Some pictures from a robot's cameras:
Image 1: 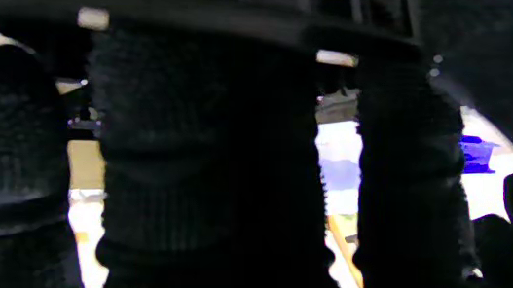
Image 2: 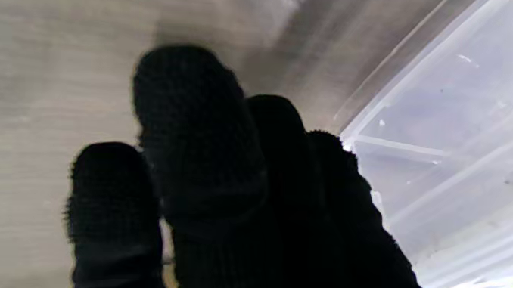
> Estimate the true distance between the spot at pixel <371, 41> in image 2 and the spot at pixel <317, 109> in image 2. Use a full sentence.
The straight-line distance between the spot at pixel <371, 41> in image 2 and the spot at pixel <317, 109> in image 2 is 4 centimetres.
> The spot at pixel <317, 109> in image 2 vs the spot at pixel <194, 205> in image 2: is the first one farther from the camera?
Yes.
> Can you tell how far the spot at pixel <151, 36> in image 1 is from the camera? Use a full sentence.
From the look of it, the spot at pixel <151, 36> in image 1 is 8 centimetres from the camera.
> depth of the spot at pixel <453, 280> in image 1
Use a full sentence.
From the lens, the spot at pixel <453, 280> in image 1 is about 11 centimetres away.
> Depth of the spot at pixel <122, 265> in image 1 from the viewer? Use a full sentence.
The z-distance from the camera to the spot at pixel <122, 265> in image 1 is 9 centimetres.
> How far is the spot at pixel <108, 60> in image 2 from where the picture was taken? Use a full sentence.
From where the picture was taken, the spot at pixel <108, 60> in image 2 is about 12 centimetres away.
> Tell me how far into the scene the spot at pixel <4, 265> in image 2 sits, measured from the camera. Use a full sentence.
The distance from the camera to the spot at pixel <4, 265> in image 2 is 22 centimetres.
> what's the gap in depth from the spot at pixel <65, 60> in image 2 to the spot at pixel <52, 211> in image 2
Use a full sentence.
How much farther the spot at pixel <52, 211> in image 2 is than the spot at pixel <65, 60> in image 2 from the camera: 7 centimetres.
